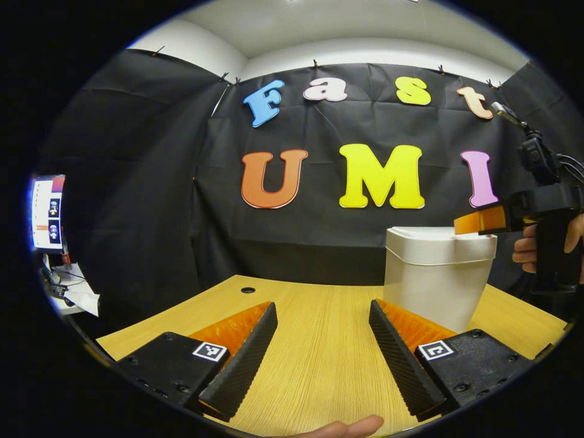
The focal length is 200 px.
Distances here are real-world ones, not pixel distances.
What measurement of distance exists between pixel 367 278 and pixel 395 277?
41.2cm

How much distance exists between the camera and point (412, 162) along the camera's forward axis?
2.115 ft

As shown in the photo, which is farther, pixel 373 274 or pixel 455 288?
pixel 373 274

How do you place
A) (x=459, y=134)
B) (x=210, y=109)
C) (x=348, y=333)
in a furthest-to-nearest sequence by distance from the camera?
(x=210, y=109) > (x=459, y=134) > (x=348, y=333)

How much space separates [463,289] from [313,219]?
1.929 feet

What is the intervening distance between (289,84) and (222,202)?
792mm

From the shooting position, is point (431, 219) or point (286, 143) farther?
point (286, 143)

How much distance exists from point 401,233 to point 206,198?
0.770 meters

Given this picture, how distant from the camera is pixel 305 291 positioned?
0.621 metres

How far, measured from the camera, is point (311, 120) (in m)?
0.785

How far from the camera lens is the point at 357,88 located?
72.2 cm

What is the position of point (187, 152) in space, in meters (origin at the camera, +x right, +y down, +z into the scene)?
(-0.494, -0.338, 0.748)

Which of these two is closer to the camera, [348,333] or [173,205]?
[348,333]

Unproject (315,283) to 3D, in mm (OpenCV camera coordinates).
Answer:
(87, 294, 733)

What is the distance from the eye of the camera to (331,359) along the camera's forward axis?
0.856ft

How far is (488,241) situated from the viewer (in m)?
0.197

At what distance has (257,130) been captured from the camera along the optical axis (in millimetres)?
836

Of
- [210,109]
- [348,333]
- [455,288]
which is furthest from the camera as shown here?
[210,109]

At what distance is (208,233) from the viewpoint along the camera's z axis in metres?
0.816

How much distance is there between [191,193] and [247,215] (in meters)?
0.299

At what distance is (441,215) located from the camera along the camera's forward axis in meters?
0.597

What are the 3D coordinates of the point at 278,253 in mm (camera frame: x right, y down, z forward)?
(-57, 157, 763)

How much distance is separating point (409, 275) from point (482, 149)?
86.4 centimetres
